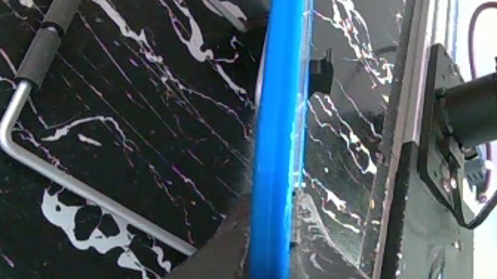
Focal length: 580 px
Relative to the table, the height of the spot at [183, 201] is 0.000m.
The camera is 0.206m above the table.
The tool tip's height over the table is 0.113m.
